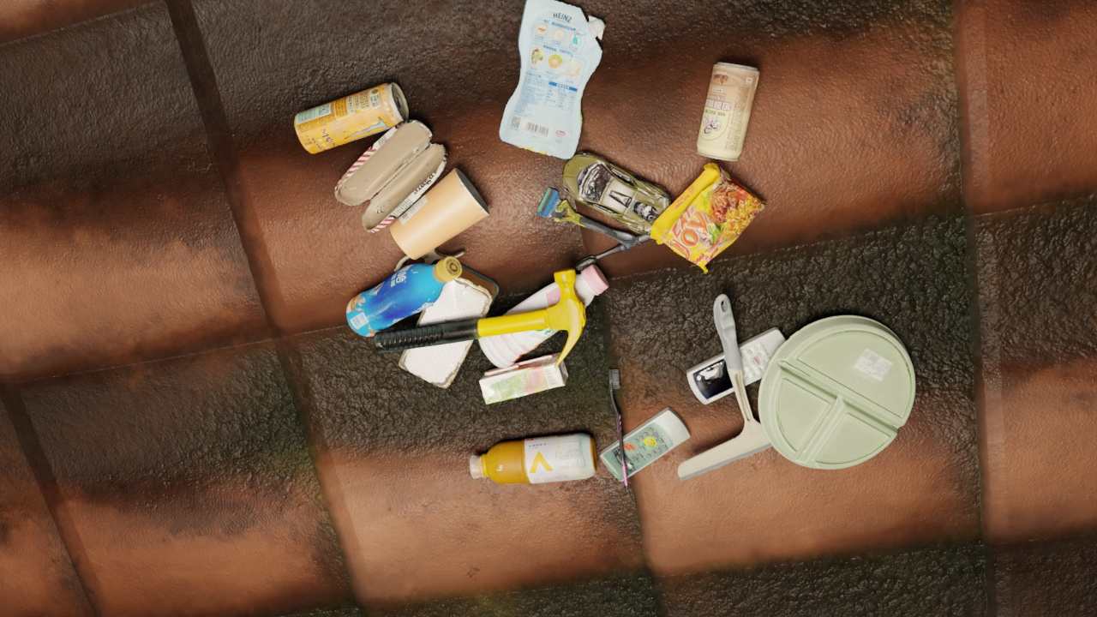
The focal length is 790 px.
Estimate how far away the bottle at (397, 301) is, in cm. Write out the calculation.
Edge pixels: (349, 326), (458, 261)
Actual span ≈ 17.5 cm
Span in the image = √((458 - 349)² + (326 - 261)²) = 127 px
Depth = focal length × actual span / span in the image = 790 × 17.5 / 127 = 108.9 cm
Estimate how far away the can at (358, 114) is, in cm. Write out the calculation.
Edge pixels: (297, 136), (406, 100)
Actual span ≈ 15.6 cm
Span in the image = √((406 - 297)² + (136 - 100)²) = 115 px
Depth = focal length × actual span / span in the image = 790 × 15.6 / 115 = 107.2 cm
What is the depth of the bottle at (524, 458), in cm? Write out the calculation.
Edge pixels: (469, 466), (595, 454)
Actual span ≈ 19.0 cm
Span in the image = √((595 - 469)² + (466 - 454)²) = 127 px
Depth = focal length × actual span / span in the image = 790 × 19.0 / 127 = 118.2 cm
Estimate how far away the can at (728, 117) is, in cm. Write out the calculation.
Edge pixels: (738, 64), (716, 158)
Actual span ≈ 12.4 cm
Span in the image = √((738 - 716)² + (158 - 64)²) = 97 px
Depth = focal length × actual span / span in the image = 790 × 12.4 / 97 = 101.0 cm
